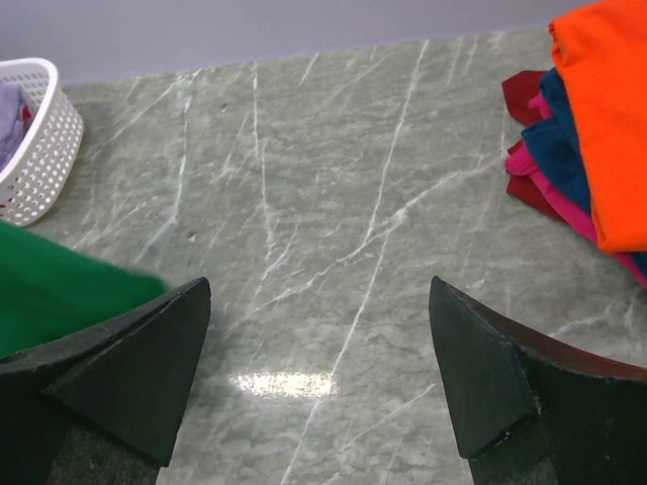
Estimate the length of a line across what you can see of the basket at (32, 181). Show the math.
Real size ≈ 20.7 cm
Opposite edges: (41, 59), (41, 215)
Size in the image = 215 - 59 = 156 px
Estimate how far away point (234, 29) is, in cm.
53.8
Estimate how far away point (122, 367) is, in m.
0.089
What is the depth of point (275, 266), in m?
0.413
